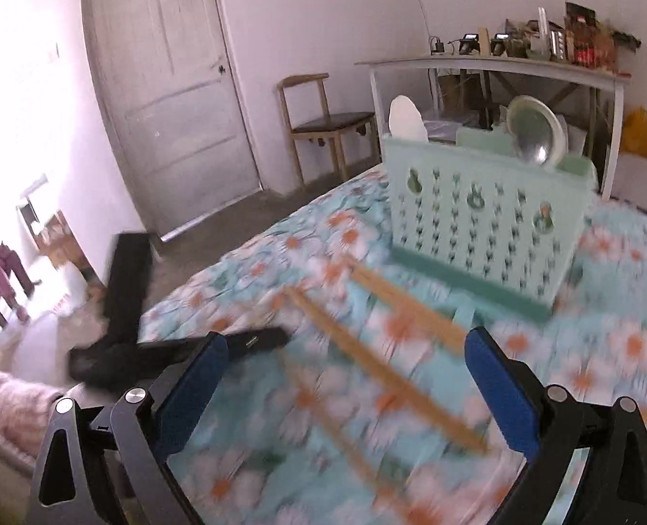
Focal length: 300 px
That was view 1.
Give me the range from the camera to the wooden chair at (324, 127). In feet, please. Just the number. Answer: 4.7
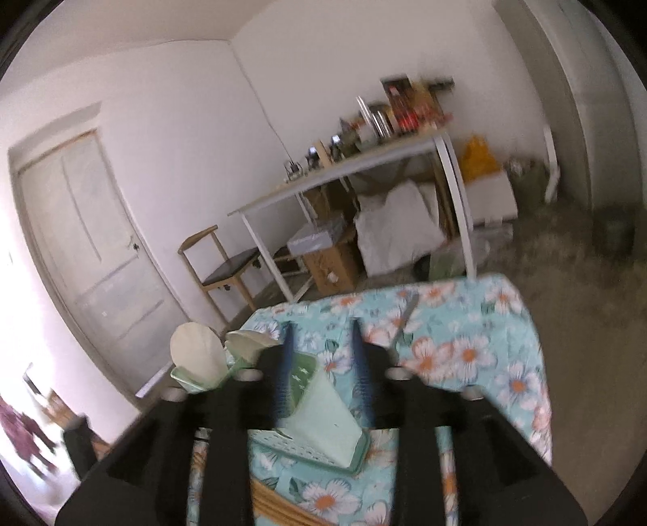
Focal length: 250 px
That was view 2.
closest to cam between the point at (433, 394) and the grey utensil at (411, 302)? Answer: point at (433, 394)
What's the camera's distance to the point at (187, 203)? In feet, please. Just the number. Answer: 5.5
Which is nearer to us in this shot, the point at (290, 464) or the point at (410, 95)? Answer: point at (290, 464)
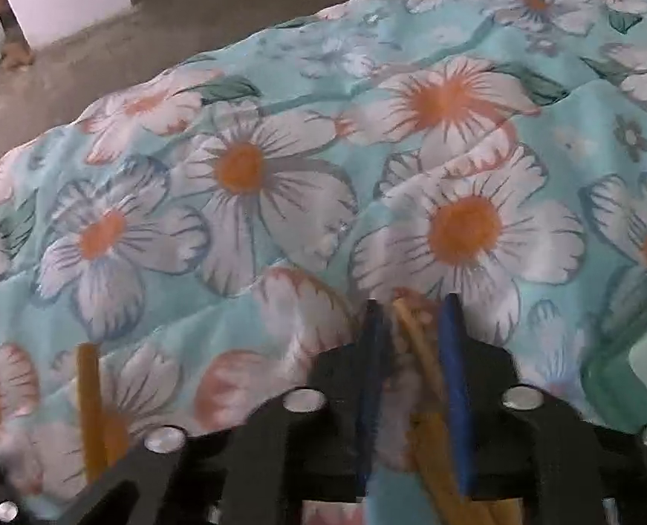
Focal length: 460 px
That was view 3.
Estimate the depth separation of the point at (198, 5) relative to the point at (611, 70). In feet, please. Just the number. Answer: 3.3
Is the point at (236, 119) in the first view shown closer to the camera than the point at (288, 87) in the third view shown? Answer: Nope.
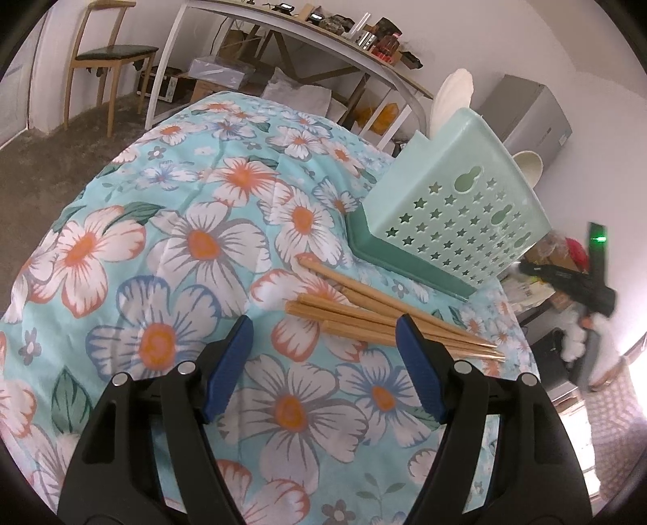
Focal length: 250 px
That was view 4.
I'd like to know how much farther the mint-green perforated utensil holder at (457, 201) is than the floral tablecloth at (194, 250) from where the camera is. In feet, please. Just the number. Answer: 0.2
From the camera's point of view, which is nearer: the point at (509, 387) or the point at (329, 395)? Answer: point at (509, 387)
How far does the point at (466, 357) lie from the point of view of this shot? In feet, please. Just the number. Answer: 0.6
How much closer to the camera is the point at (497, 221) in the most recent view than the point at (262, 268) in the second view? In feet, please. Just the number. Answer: 6.3
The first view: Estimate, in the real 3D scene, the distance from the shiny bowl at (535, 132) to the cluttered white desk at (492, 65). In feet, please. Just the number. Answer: 3.0
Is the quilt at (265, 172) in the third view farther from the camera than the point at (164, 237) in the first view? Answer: Nope.
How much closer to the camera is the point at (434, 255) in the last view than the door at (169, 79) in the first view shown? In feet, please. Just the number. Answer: 3.7
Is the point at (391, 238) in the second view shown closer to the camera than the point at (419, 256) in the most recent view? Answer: Nope.
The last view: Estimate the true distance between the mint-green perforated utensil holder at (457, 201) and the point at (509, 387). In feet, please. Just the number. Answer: 0.5
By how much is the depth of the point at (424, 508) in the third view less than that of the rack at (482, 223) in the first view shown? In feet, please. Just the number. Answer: 0.4
